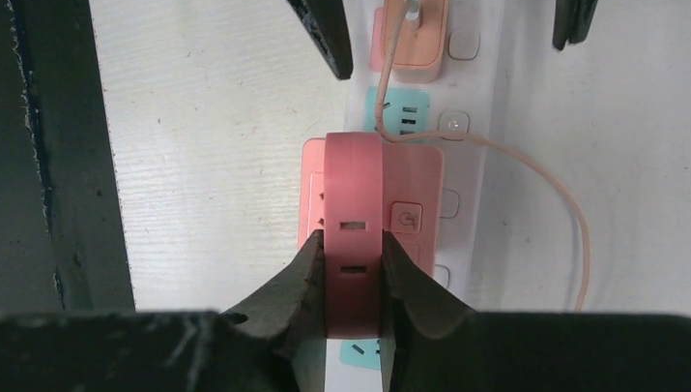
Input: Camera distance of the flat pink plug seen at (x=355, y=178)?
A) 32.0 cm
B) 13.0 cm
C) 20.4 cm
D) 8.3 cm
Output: B
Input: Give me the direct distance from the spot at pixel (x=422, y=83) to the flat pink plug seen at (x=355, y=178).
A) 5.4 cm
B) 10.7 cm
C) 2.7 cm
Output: B
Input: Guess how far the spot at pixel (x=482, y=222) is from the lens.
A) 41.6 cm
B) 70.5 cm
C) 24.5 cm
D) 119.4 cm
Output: C
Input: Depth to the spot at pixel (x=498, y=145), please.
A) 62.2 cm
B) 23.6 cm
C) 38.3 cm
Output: B
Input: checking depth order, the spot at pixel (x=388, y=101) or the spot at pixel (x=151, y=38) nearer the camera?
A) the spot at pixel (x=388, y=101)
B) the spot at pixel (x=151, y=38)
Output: A
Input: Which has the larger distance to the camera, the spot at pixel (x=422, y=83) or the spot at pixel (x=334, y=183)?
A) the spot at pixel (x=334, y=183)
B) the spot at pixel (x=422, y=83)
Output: B
